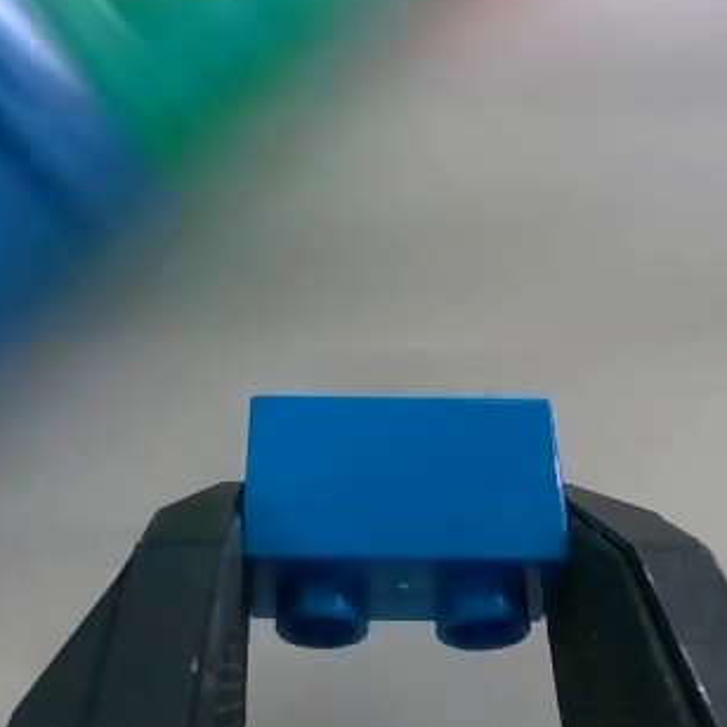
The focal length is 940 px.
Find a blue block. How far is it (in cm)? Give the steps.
Pixel: (393, 508)
Endpoints: (405, 397), (405, 619)
Apparent span = 619 - 397 = 222 px
Real span: about 2.3 cm
Distance = focal length * real span / apparent span = 940 * 2.3 / 222 = 9.7 cm
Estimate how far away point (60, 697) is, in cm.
6.6
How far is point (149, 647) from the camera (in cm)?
6.9
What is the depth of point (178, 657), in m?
0.068
